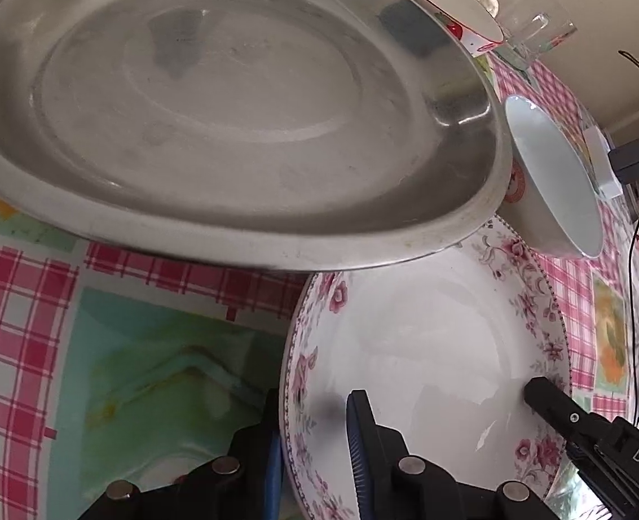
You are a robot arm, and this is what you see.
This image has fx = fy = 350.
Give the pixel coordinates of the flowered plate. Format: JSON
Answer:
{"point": [427, 352]}
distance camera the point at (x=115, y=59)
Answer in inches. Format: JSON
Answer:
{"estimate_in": 4.2}
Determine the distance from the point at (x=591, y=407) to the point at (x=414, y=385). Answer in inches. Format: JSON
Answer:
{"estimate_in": 8.7}
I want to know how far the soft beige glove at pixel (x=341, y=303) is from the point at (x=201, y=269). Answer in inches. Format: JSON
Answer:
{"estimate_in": null}
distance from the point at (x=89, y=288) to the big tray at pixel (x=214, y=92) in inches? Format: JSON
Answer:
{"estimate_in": 3.4}
